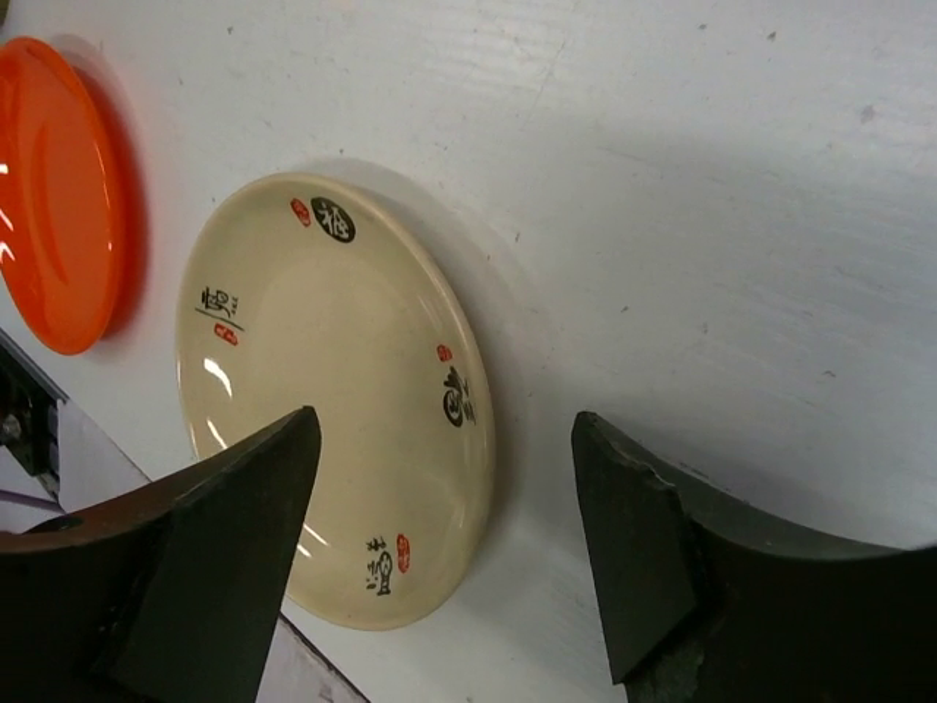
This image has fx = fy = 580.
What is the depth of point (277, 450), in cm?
11.6
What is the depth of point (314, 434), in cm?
14.3
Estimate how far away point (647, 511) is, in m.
0.09
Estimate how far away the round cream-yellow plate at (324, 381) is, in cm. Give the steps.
Actual size ≈ 14.6 cm
Edge pixels: (217, 207), (460, 581)
Size in the image = sqrt((460 - 217)^2 + (581 - 207)^2) = 446 px
Distance = focal length * actual size / size in the image = 580 * 14.6 / 446 = 19.0 cm
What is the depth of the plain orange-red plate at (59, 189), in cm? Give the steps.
Actual size ≈ 14.0 cm
Edge pixels: (67, 63), (67, 355)
Size in the image = 355 - 63 = 292 px
Distance = focal length * actual size / size in the image = 580 * 14.0 / 292 = 27.8 cm
